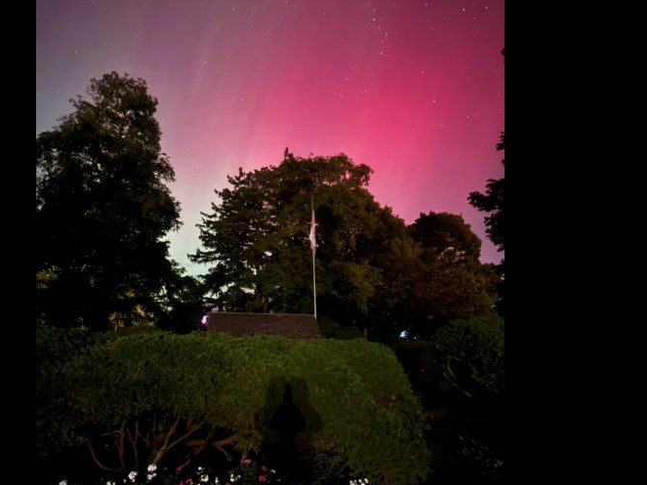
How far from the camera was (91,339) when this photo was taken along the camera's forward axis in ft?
15.9

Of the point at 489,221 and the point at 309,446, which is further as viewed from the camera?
the point at 489,221

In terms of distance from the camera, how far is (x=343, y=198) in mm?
21309

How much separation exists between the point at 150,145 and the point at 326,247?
35.0ft

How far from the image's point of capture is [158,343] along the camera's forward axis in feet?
16.4

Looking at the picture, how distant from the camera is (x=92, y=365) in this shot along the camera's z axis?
4.67 metres

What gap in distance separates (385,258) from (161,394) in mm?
19750

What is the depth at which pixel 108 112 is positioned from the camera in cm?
1538

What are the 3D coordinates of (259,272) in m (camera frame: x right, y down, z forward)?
(-3.62, 1.70, 21.10)

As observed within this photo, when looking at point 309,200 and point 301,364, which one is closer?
point 301,364

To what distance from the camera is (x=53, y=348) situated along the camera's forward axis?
456 cm

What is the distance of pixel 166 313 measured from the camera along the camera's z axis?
16906mm

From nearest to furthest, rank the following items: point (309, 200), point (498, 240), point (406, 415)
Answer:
point (406, 415) → point (498, 240) → point (309, 200)

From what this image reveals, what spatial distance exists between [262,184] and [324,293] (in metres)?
7.29

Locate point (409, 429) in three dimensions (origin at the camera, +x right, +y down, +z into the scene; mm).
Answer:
(1178, 2607, 5473)

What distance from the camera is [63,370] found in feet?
14.8

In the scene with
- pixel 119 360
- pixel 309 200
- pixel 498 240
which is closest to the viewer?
pixel 119 360

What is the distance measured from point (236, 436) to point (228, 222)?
57.0 ft

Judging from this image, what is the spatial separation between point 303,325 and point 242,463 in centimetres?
815

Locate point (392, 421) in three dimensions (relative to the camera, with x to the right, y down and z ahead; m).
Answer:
(0.93, 2.44, 5.33)

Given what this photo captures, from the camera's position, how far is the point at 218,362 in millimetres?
5181

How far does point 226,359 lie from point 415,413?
287 centimetres

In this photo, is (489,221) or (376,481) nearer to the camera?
(376,481)
